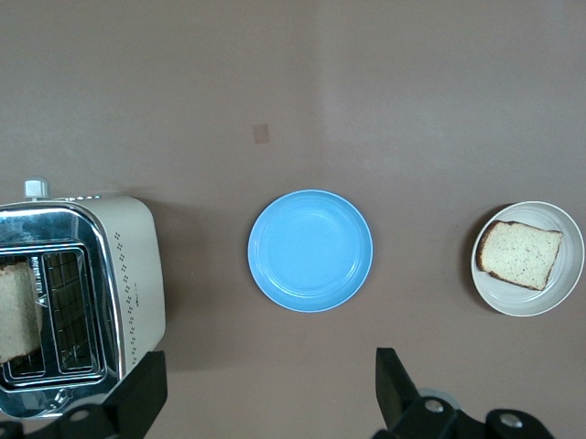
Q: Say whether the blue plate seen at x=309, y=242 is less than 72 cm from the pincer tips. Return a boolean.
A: true
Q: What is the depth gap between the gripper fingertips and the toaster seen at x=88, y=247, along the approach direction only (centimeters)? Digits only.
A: 22.4
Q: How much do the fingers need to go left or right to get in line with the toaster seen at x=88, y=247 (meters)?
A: left by 0.218
